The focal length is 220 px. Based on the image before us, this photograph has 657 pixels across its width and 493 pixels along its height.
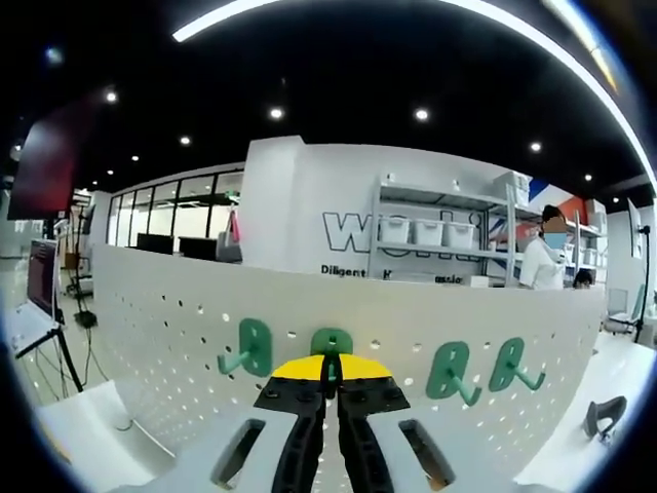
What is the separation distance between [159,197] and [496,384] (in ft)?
18.220

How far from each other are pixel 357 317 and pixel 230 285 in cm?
8.6

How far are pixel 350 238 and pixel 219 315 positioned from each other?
8.001ft

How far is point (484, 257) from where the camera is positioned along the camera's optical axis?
2233mm

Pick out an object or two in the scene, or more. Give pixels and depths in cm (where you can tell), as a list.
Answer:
- held hook (331, 344): 12.2 cm
- white pegboard (154, 329): 15.4 cm
- curved light strip (496, 13)

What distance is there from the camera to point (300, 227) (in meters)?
2.632

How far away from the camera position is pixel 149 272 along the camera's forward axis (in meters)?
0.153

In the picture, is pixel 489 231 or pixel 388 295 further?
pixel 489 231

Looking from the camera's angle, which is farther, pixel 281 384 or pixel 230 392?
pixel 230 392

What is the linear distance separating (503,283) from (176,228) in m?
5.510

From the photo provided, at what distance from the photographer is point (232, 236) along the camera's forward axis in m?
2.404

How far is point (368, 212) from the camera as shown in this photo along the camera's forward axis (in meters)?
2.521

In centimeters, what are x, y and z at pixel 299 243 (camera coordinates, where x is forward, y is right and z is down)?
(262.9, -39.7, -12.6)

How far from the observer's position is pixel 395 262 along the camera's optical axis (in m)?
2.451

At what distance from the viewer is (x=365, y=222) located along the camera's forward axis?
2523 millimetres

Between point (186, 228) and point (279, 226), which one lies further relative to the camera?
point (186, 228)

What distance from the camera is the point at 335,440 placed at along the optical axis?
115 millimetres

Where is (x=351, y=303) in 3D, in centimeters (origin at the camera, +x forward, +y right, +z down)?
(12.1, 1.1, 2.8)
